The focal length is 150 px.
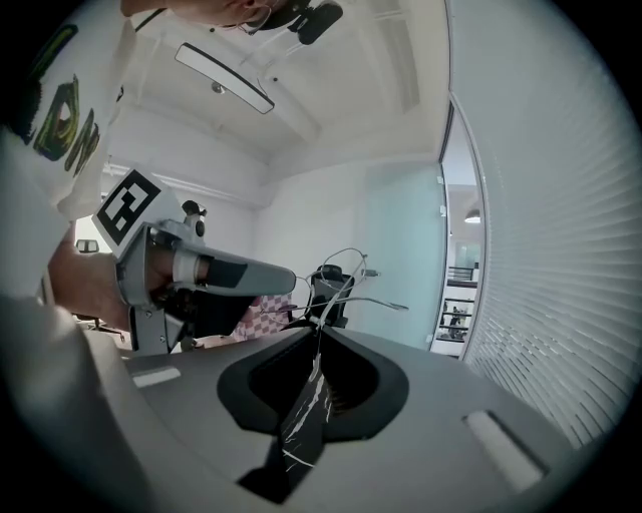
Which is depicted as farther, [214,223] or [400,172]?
[214,223]

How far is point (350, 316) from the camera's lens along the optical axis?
1822 mm

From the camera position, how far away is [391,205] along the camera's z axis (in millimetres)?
1653

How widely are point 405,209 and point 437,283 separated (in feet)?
2.913

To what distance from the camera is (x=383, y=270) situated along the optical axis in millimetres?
1665

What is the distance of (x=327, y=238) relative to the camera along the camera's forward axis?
2058mm

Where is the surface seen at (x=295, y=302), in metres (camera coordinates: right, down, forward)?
(-0.405, 0.773, 2.265)

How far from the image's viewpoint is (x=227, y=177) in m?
2.213

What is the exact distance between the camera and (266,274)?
4.91 inches

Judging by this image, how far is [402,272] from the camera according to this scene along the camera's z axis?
1.561 metres

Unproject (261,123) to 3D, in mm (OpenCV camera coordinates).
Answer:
(-1055, -2262, 2075)

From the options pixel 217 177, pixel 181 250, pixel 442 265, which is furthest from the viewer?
pixel 217 177

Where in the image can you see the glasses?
(344, 278)

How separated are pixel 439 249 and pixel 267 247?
2.609 m

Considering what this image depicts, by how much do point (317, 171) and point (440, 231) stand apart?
1.921 m

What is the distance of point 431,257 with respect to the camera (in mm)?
1421

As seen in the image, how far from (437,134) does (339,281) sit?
228.8 centimetres

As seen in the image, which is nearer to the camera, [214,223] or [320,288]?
[320,288]
